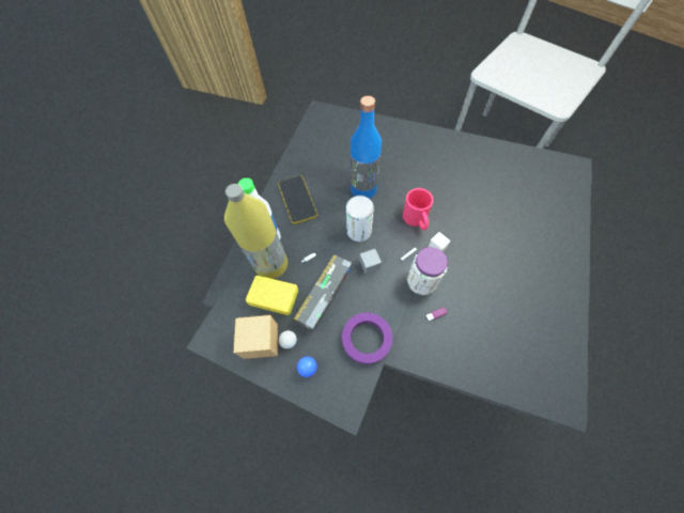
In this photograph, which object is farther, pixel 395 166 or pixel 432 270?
pixel 395 166

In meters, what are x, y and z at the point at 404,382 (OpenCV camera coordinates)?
(0.247, 0.497, 1.333)

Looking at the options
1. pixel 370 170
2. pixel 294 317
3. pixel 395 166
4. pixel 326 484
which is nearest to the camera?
pixel 294 317

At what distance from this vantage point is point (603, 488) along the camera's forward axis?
3.802 ft

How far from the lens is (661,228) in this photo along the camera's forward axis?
1.61m

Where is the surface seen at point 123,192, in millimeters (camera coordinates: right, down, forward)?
(-1168, -340, 1801)

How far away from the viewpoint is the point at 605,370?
1330 mm

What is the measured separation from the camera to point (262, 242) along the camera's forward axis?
710 millimetres

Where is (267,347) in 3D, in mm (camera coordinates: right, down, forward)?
(-158, 194, 715)

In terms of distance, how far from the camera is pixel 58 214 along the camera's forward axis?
5.744 feet

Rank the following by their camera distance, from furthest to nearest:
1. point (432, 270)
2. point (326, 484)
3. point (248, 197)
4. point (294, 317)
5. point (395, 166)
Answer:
point (326, 484) > point (395, 166) > point (294, 317) > point (432, 270) > point (248, 197)

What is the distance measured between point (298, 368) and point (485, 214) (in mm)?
647

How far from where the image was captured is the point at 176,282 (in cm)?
155.6

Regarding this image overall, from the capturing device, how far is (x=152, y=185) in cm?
181.8

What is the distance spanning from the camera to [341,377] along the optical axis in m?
0.76

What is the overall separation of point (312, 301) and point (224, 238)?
1009mm

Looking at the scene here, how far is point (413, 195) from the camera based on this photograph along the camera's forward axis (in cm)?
90.5

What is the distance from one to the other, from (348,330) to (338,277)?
132mm

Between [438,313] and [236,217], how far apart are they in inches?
20.04

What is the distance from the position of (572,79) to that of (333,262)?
4.491 ft

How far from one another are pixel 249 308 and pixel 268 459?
72.7cm

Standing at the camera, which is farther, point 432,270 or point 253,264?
point 253,264
